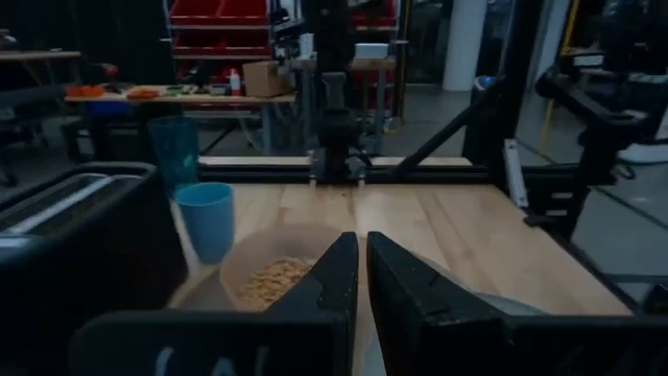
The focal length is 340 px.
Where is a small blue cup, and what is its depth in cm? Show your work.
Location: (212, 226)
Edge pixels: (203, 183), (208, 263)
Size in pixels = sqrt((208 - 203)**2 + (263 - 183)**2) = 80 px
Physical size ~ 11.9 cm
Depth = focal length * physical size / size in pixels = 340 * 11.9 / 80 = 50.6 cm
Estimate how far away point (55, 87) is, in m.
3.206
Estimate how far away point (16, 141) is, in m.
3.243
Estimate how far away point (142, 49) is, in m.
3.822
